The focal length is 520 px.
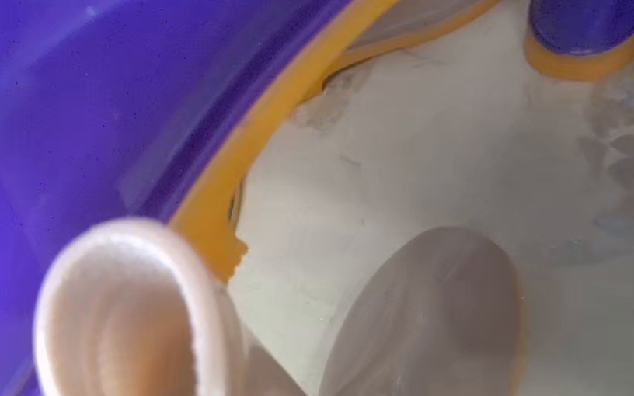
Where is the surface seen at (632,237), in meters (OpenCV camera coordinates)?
(0.154, 0.023, 0.321)

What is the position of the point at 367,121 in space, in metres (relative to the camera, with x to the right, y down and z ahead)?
(0.029, -0.046, 0.387)

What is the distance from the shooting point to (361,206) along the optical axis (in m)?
0.361

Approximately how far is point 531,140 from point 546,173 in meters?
0.021

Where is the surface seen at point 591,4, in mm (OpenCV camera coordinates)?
(127, -85, 318)

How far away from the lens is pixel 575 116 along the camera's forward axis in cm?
35.5

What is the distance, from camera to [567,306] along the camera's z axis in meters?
0.313

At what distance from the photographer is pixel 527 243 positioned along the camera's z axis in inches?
13.02

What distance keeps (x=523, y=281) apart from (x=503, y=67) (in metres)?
0.129

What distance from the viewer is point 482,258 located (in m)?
0.328

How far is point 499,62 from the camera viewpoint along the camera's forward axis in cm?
38.1

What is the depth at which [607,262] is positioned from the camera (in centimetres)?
31.9

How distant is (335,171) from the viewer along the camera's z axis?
37.6cm

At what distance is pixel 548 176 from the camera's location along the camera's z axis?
345 mm
